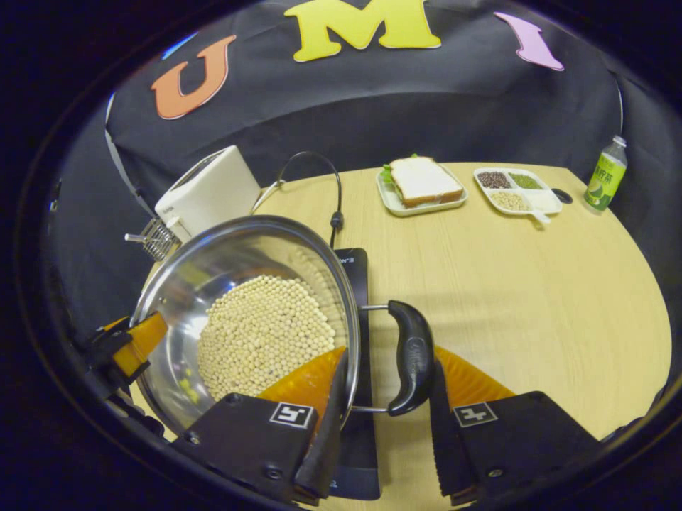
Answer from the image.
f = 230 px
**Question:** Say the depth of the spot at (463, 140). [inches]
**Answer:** 19.7 inches.

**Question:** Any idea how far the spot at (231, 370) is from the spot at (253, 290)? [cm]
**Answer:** 10.4 centimeters.

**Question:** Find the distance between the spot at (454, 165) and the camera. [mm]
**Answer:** 451 millimeters.

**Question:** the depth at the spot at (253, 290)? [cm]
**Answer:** 24.3 centimeters.

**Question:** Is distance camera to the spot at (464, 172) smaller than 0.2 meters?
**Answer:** No.

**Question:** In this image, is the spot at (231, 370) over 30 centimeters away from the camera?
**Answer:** No.

